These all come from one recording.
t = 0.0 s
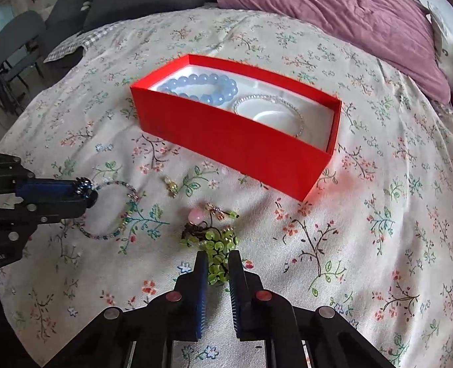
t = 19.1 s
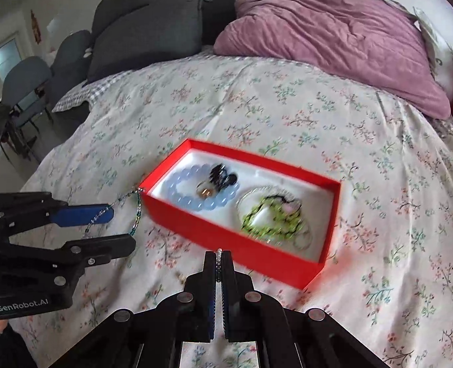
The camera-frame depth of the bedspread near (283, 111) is thirty-four centimetres.
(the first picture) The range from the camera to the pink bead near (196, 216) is fifteen centimetres.
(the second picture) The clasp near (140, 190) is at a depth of nineteen centimetres.
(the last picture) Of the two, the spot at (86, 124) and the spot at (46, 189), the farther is the spot at (86, 124).
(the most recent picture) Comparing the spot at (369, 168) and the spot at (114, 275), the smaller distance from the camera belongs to the spot at (114, 275).
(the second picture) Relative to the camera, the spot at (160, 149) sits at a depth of thirty-one centimetres.
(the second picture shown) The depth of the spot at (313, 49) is forty-seven centimetres.
